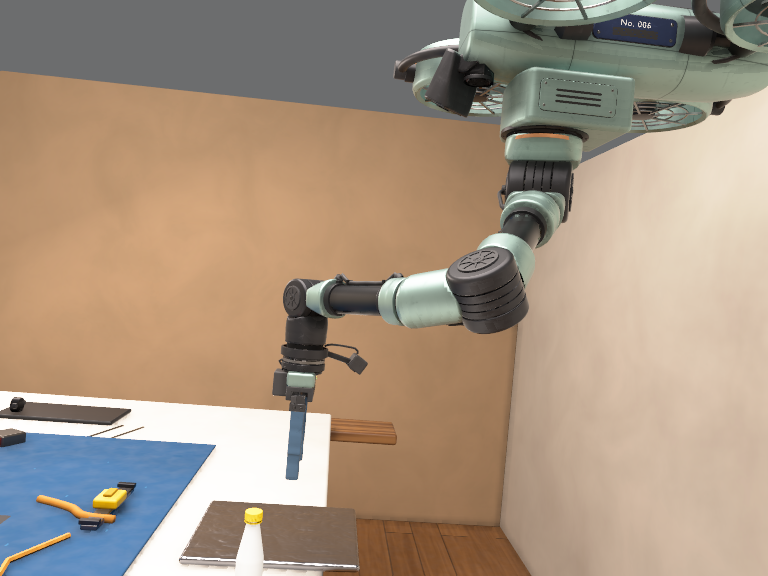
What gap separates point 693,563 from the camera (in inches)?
60.89

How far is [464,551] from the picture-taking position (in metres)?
2.878

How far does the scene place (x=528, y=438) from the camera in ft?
9.446

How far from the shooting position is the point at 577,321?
2.419m

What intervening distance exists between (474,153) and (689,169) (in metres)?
1.533

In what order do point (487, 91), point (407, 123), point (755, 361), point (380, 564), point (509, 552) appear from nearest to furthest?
point (487, 91)
point (755, 361)
point (380, 564)
point (509, 552)
point (407, 123)

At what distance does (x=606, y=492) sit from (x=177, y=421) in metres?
1.426

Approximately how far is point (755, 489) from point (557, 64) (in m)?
1.063

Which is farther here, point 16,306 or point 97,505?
point 16,306

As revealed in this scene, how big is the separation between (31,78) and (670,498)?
3.258 meters

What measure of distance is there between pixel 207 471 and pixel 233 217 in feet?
5.981

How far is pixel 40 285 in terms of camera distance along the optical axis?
300.9cm

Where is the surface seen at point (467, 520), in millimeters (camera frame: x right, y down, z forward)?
(438, 1219, 3194)

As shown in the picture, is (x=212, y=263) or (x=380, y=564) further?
(x=212, y=263)

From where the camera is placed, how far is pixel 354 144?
3109 millimetres

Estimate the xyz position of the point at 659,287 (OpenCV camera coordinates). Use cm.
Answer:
(82.5, -0.2, 182.5)

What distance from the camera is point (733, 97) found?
0.966 meters

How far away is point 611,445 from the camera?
6.701 ft

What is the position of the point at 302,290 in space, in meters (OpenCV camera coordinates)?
(-0.116, 0.004, 0.870)

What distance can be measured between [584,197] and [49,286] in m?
2.549

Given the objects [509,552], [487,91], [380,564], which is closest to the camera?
[487,91]

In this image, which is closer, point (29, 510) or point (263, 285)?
point (29, 510)

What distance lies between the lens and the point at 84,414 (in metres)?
1.837
